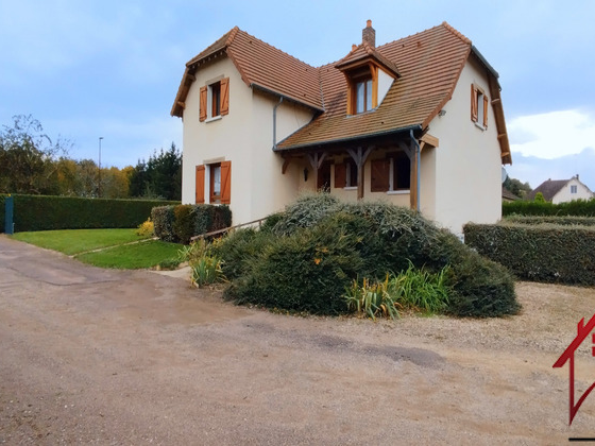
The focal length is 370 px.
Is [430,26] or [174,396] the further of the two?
[430,26]

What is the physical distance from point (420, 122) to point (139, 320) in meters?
8.43

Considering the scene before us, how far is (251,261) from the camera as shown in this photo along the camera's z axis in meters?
7.73

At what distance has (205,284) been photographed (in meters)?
8.70

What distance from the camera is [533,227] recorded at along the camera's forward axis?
9.15 m

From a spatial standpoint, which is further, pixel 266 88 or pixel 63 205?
pixel 63 205

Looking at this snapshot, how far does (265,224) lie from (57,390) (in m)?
7.36

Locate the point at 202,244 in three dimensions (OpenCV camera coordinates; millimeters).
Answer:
(-2647, 611, 10804)

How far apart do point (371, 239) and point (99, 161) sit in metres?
44.4

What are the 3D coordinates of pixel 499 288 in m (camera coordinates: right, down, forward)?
(3.67, 1.18, 6.42)

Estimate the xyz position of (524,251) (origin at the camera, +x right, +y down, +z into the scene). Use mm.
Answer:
(5937, 735, 9223)

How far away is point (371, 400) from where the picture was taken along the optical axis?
11.0 ft

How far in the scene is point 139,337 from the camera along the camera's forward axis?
17.5 feet

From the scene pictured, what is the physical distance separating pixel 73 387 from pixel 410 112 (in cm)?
1067

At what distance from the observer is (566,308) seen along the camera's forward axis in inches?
263

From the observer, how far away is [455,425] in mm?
2878

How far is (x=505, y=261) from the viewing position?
9575 mm

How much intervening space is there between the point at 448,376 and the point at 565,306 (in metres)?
4.69

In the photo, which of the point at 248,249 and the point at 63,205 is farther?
the point at 63,205

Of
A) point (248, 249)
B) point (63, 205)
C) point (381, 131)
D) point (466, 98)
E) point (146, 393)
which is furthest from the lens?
point (63, 205)

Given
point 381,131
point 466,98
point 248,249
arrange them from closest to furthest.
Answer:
1. point 248,249
2. point 381,131
3. point 466,98

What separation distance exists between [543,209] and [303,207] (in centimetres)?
2117

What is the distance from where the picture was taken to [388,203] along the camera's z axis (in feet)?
26.4
